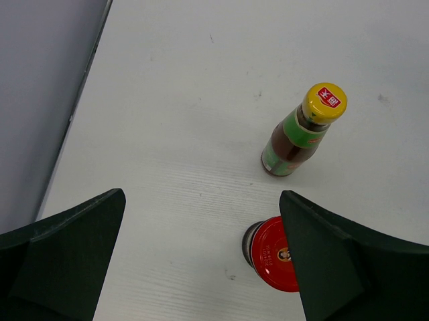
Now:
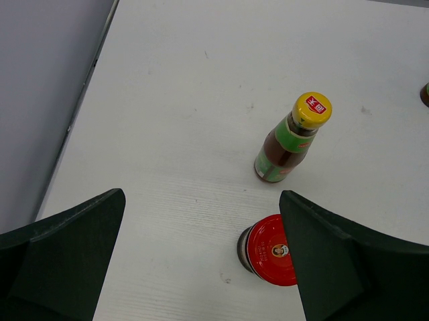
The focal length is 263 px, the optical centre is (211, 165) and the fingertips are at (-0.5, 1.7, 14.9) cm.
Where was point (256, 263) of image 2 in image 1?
[260, 268]
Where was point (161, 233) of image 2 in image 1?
[164, 228]
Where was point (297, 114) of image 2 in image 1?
[307, 108]
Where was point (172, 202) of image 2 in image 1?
[175, 196]
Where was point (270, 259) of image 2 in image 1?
[276, 263]
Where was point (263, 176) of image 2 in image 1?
[270, 170]
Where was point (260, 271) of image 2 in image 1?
[265, 276]
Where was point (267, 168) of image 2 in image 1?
[274, 162]
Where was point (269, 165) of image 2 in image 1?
[276, 159]
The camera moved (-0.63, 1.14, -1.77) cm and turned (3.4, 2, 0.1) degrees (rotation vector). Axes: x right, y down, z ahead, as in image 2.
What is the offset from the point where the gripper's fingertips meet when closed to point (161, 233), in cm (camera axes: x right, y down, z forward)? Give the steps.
Same point in image 1: (164, 228)
Lens distortion: small
With the camera's turn undone = (164, 228) rotated by (-3.4, -2, -0.1) degrees = (154, 245)
Disparity in y = 245 - 233 = 12 px
Pixels from centre = 245 - 165 = 80 px
Depth = (focal length · move down - pixels from centre · move ahead) / disparity = (263 · 1.14 - 80 · (-1.77)) / 12 = (299.82 - (-141.6)) / 12 = 441.42 / 12 = 36.8 cm
Right of the camera ≈ -7.1 cm
Down from the camera ≈ 9.7 cm
From the fingertips = (right, down, depth) - fingertips = (-7.1, 9.7, 36.8) - (-0.5, 1.7, 14.9) = (-6.6, 8.0, 21.9) cm
Between the fingers? no
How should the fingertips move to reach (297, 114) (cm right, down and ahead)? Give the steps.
Same point in image 1: (307, 108)
Lens distortion: small, but the shift is too small to rely on once the turn is undone
Depth ≈ 22.8 cm
Right of the camera = (x - centre x) · depth / focal length = (297 - 211) · 22.8 / 263 = 7.5 cm
Down from the camera = (y - centre y) · depth / focal length = (114 - 165) · 22.8 / 263 = -4.4 cm
From the fingertips = (right, down, depth) - fingertips = (7.5, -4.4, 22.8) - (-0.5, 1.7, 14.9) = (8.0, -6.1, 7.9) cm
Between the fingers? no
